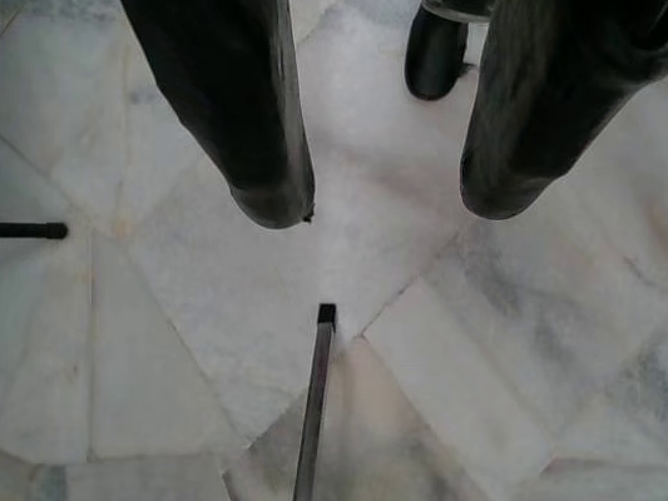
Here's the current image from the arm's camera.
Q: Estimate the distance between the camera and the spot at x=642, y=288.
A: 23.6 inches.
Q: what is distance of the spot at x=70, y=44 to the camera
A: 26.3 inches.
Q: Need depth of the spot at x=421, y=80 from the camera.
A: 23.1 inches.
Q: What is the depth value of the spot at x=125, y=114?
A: 26.2 inches.
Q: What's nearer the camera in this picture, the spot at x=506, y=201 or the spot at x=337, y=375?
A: The spot at x=506, y=201.
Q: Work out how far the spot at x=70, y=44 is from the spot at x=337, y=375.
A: 21.8 inches.
